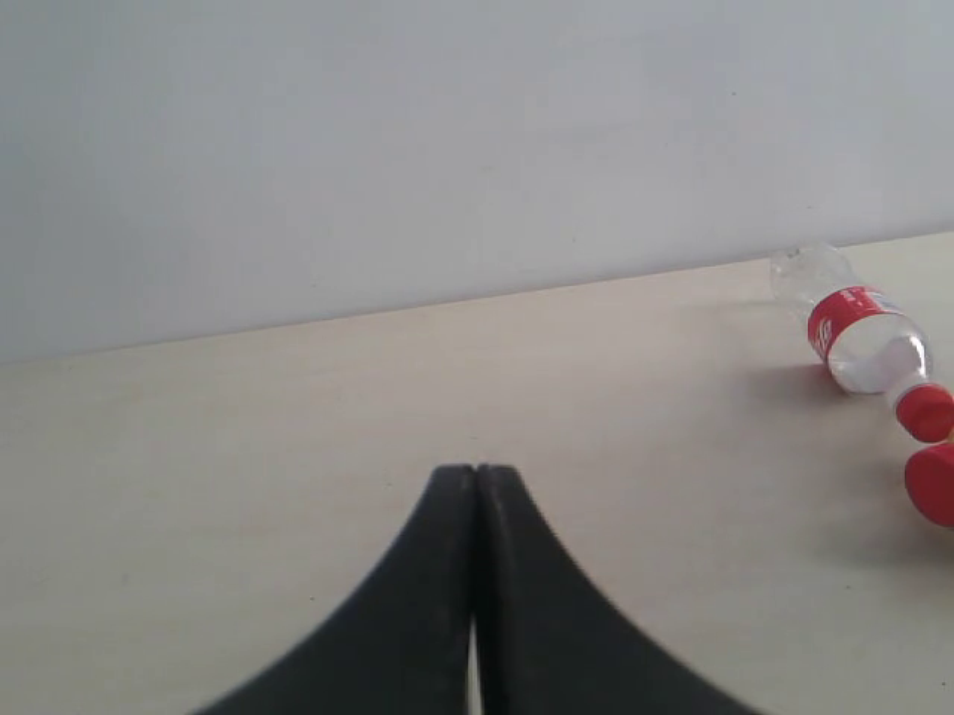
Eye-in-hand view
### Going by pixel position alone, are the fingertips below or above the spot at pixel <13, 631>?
above

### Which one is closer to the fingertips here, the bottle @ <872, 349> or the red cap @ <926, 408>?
the red cap

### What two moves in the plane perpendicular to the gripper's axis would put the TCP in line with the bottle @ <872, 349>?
25.5 cm to the right / 11.1 cm down

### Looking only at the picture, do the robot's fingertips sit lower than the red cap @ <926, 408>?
yes

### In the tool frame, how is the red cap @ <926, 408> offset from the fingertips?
24.2 cm to the right / 11.1 cm down / 25.8 cm forward

